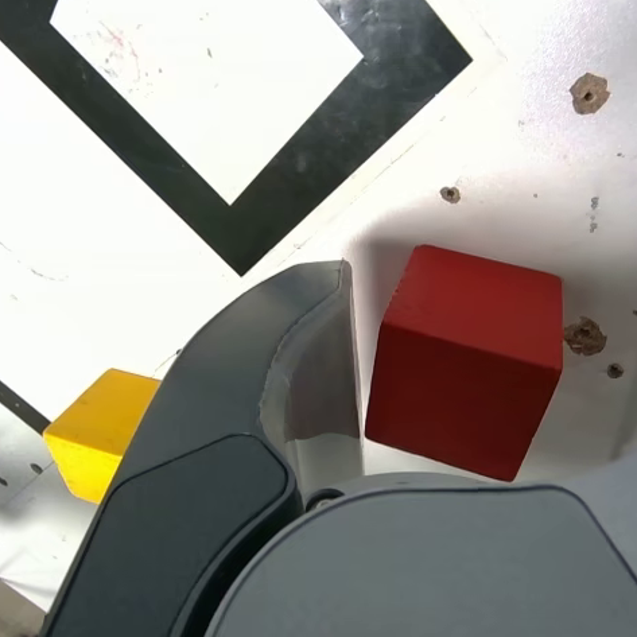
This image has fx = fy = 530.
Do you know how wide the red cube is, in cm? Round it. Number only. 4
